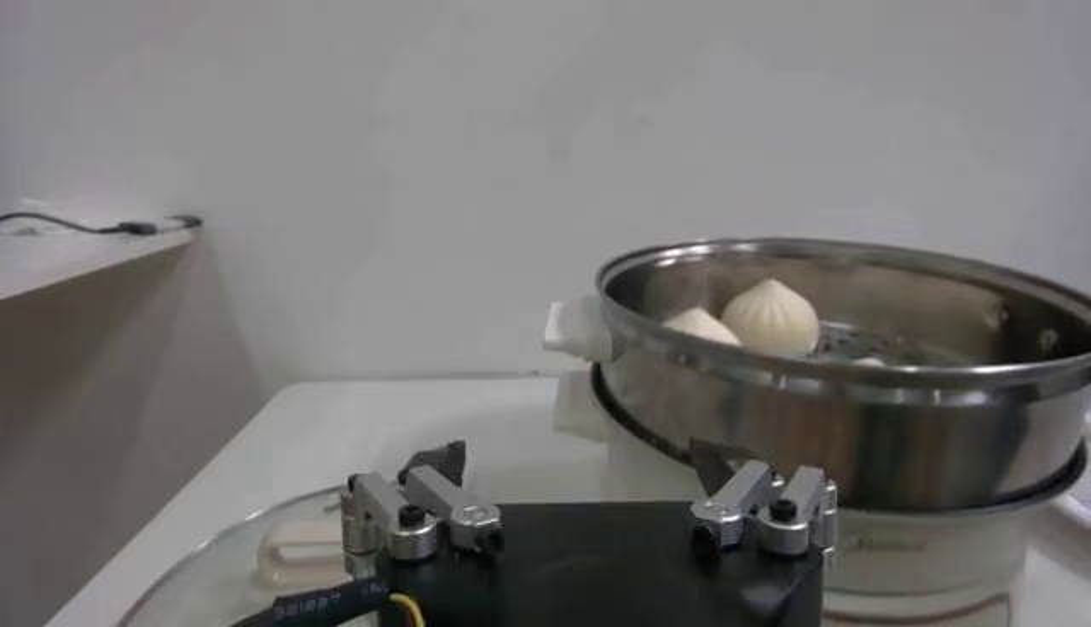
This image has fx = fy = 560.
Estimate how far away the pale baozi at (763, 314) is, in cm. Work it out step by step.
Actual size ≈ 7.0 cm
Edges: (737, 297), (813, 348)
Size in the image = √((813 - 737)² + (348 - 297)²) = 92 px
Distance from the camera = focal length × actual size / size in the image = 560 × 7.0 / 92 = 42.6 cm
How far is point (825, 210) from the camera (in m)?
0.679
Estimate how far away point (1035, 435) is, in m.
0.250
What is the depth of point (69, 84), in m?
0.644
